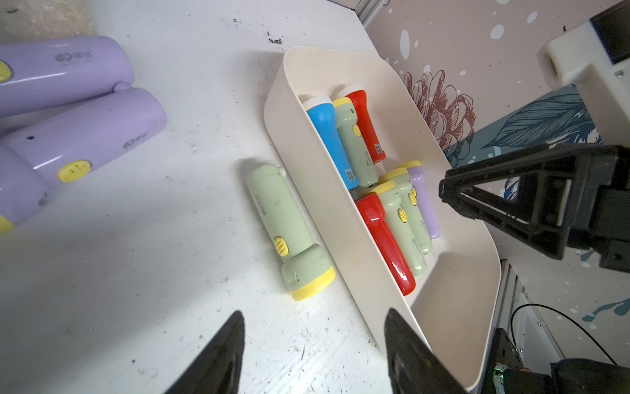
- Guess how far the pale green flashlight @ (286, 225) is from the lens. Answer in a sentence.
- The estimated depth of the pale green flashlight @ (286, 225) from the camera is 202 millimetres.
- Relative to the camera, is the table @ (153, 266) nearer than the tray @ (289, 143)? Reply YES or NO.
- YES
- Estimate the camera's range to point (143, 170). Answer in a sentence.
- Point (143, 170) lies at roughly 184 millimetres from the camera.
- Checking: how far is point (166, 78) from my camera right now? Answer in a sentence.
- Point (166, 78) has a depth from the camera of 224 millimetres.
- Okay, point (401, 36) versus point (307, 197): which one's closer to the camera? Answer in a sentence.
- Point (401, 36) and point (307, 197) differ in depth, and the closer of them is point (307, 197).
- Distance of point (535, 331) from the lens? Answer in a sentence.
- The depth of point (535, 331) is 496 millimetres.
